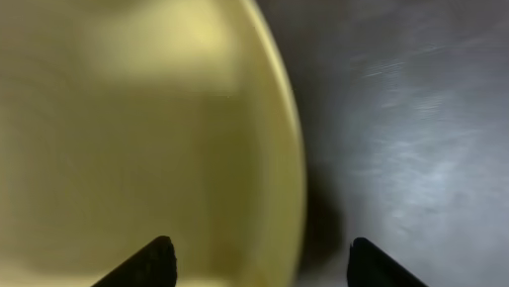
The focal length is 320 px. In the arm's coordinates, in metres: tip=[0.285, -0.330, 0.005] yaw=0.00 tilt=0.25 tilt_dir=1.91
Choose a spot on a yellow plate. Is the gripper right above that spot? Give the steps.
Yellow plate: at (120, 142)
Where the gripper would land: (257, 237)
Offset right in the picture ≈ -0.045 m
Offset up in the picture ≈ 0.030 m
Picture right, in the arm's axes = (cos(yaw), sin(yaw)) = (cos(0.00), sin(0.00)) = (1.000, 0.000)
Picture up, in the arm's axes = (-sin(yaw), cos(yaw)) = (0.000, 1.000)
Move = offset right × picture right + offset up × picture up = -0.045 × (1.000, 0.000) + 0.030 × (0.000, 1.000) = (-0.045, 0.030) m
Goal = tip + move = (0.285, -0.330) + (-0.045, 0.030) = (0.240, -0.300) m
Distance to move = √((-0.045)² + 0.030²) = 0.054 m
Lined up (within 0.02 m)? 0.054 ≥ 0.02, so no
